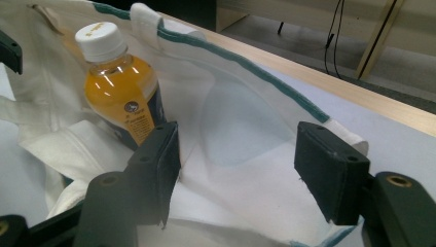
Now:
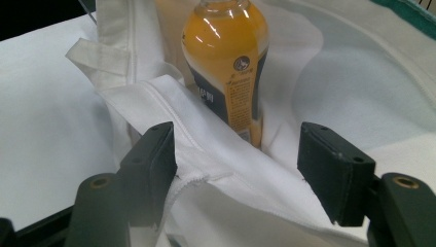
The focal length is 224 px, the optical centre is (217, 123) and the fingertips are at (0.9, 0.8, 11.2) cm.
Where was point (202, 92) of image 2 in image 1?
[113, 130]
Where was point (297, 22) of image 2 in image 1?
[188, 65]
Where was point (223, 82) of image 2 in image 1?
[122, 122]
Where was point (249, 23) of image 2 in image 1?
[133, 75]
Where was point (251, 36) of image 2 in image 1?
[135, 86]
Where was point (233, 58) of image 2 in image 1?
[123, 103]
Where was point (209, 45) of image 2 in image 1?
[107, 95]
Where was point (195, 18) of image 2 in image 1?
[91, 76]
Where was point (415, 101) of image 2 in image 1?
[275, 120]
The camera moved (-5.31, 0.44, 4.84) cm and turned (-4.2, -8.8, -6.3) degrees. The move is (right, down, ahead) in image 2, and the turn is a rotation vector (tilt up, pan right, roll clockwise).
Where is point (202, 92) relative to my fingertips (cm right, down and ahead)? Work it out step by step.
Match in image 1: (113, 130)
Lens distortion: small
Corrected for the turn = (113, 130) rotated by (4.2, 8.8, 6.3) degrees = (153, 105)
Shift in x = 153 - 202 = -49 px
Pixels from centre = 153 - 217 = -64 px
Depth = (focal length * move right - pixels from centre * move ahead) / shift = (224 * (-5.31) - (-64) * 4.84) / (-49) = (-1189.44 - (-309.76)) / (-49) = -879.68 / (-49) = 18.0 cm
Right of the camera = (x - centre x) * depth / focal length = (202 - 217) * 18.0 / 224 = -1.2 cm
Down from the camera = (y - centre y) * depth / focal length = (92 - 123) * 18.0 / 224 = -2.5 cm
Offset = (right, down, depth) - fingertips = (-1.2, -2.5, 18.0) - (0.9, 0.8, 11.2) = (-2.1, -3.3, 6.8) cm
Is that point where the fingertips would close? no
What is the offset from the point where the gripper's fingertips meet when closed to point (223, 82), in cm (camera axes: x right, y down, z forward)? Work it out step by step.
Match in image 1: (122, 122)
Lens distortion: small
Corrected for the turn = (122, 122) rotated by (4.2, 8.8, 6.3) degrees = (162, 98)
Shift in x = 162 - 223 = -61 px
Pixels from centre = 162 - 217 = -55 px
Depth = (focal length * move right - pixels from centre * move ahead) / shift = (224 * (-5.31) - (-55) * 4.84) / (-61) = (-1189.44 - (-266.2)) / (-61) = -923.24 / (-61) = 15.1 cm
Right of the camera = (x - centre x) * depth / focal length = (223 - 217) * 15.1 / 224 = 0.4 cm
Down from the camera = (y - centre y) * depth / focal length = (82 - 123) * 15.1 / 224 = -2.8 cm
Offset = (right, down, depth) - fingertips = (0.4, -2.8, 15.1) - (0.9, 0.8, 11.2) = (-0.5, -3.6, 3.9) cm
Is that point where the fingertips would close? no
